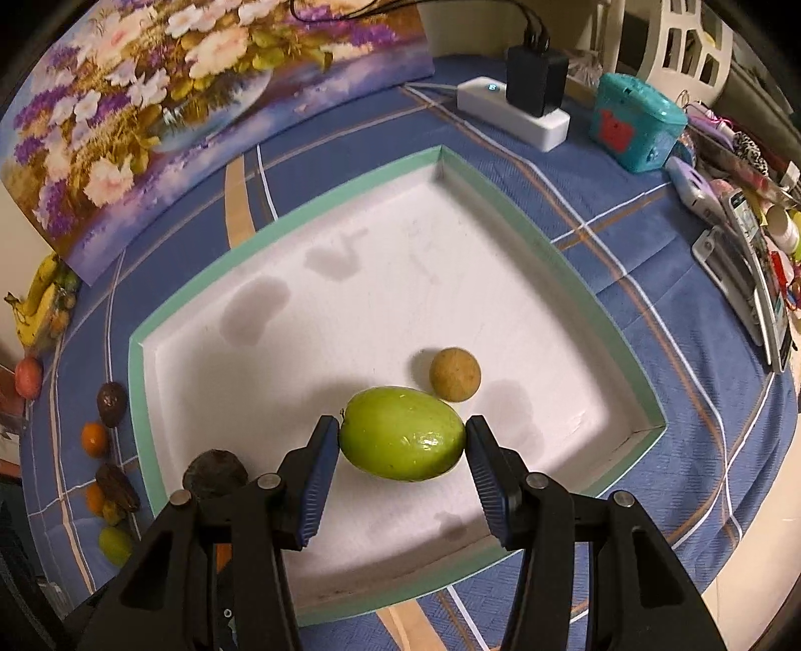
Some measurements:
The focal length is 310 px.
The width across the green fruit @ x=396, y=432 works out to 4.6 cm.
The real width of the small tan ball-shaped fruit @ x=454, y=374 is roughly 2.4 cm.
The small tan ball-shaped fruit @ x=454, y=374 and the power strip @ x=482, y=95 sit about 27.1 cm from each other.
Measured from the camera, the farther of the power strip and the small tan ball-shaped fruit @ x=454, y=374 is the power strip.
